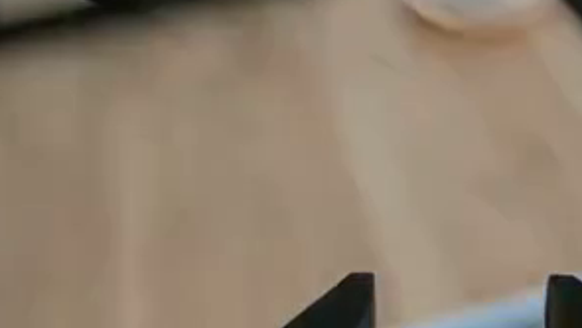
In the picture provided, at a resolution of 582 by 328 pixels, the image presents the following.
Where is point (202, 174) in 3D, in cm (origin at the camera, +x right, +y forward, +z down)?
(-8.0, 62.4, 1.1)

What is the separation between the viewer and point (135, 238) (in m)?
0.590

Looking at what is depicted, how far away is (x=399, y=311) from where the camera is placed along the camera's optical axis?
495 mm

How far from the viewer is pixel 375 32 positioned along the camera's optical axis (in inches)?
28.18

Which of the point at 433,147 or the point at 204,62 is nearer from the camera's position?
the point at 433,147

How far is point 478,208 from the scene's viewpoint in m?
0.542

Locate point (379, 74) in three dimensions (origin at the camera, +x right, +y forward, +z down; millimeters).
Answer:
(95, 672, -94)

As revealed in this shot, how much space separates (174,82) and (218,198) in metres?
0.173

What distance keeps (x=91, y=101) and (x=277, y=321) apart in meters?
0.339

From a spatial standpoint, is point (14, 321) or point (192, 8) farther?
point (192, 8)

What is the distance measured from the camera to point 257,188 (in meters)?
0.602

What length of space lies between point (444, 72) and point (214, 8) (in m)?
0.294

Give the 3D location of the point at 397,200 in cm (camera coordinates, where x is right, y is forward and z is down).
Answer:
(9.6, 56.5, 3.3)

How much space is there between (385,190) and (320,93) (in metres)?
0.146

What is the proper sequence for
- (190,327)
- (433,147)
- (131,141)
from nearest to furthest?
(190,327)
(433,147)
(131,141)

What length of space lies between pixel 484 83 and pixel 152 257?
360mm

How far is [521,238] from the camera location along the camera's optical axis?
51.5cm

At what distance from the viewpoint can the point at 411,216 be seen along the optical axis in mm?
551

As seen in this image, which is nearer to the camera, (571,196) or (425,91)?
(571,196)

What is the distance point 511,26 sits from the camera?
68.7cm

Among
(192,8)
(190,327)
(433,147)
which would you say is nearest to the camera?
(190,327)

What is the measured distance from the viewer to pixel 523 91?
0.621 meters

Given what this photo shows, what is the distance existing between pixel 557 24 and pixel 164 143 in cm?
43.7
